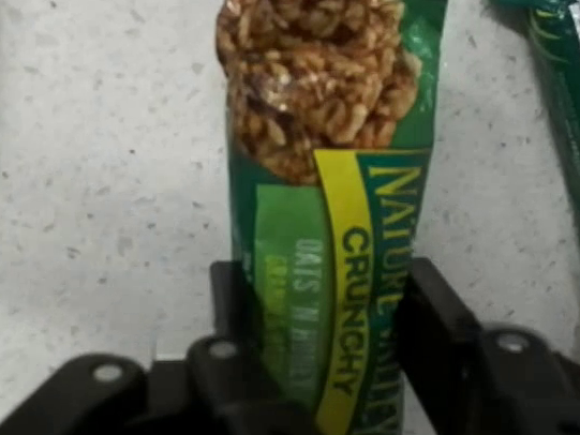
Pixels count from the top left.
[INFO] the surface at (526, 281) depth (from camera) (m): 0.24
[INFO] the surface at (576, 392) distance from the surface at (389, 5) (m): 0.07
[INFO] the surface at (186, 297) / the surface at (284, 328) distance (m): 0.08
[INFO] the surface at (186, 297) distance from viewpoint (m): 0.23
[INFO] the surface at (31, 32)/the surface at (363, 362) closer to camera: surface at (363, 362)
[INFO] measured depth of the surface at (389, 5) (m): 0.14
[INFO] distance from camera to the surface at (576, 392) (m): 0.11
